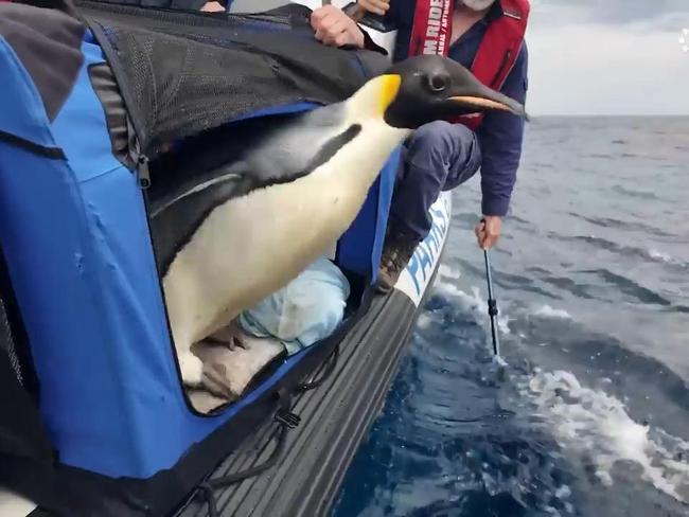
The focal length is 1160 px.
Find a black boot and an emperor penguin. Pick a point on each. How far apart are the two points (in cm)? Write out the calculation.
Black boot: at (395, 255), depth: about 349.8 cm
Emperor penguin: at (295, 195), depth: about 257.2 cm
Offset across the image: about 29.6 cm
Depth offset = 349.8 - 257.2 = 92.6 cm
Total distance = sqrt(offset across the image^2 + depth offset^2) = sqrt(29.6^2 + 92.6^2) = 97.2 cm
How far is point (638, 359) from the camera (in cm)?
423.3
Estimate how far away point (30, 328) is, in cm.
222.1
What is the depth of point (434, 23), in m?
3.538
